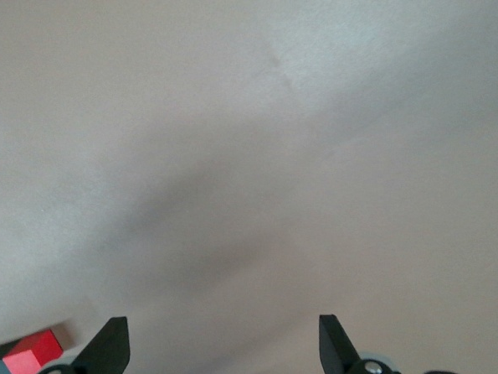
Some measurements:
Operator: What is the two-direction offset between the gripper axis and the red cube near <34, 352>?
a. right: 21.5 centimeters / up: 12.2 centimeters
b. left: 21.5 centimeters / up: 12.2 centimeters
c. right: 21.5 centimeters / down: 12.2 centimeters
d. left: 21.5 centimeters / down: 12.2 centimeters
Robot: d
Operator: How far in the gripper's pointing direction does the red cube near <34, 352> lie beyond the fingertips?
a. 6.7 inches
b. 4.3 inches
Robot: a
